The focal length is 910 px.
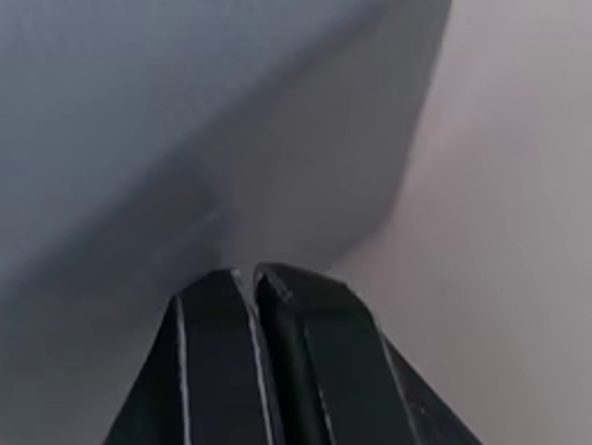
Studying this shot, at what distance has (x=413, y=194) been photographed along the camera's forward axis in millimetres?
132

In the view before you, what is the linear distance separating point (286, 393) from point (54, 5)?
1.63 inches

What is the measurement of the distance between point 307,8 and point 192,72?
1.3 cm

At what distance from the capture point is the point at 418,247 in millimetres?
129

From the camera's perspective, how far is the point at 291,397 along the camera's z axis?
7.7 cm

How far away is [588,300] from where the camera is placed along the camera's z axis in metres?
0.127

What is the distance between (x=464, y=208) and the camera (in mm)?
132

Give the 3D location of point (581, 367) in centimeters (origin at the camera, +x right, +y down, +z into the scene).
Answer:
(3.6, 1.9, 12.2)

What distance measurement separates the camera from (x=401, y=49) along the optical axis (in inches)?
3.79

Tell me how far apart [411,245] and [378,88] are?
3.6 cm

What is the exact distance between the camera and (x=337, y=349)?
81mm

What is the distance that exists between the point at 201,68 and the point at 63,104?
0.013 m

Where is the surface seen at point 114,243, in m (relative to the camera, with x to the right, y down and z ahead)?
(-0.016, 0.002, 0.079)

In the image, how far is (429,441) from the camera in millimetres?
72

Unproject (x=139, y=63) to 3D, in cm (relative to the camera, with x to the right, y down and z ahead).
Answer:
(-1.4, -1.4, 8.1)

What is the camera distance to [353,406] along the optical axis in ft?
0.240

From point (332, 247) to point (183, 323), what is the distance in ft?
0.127
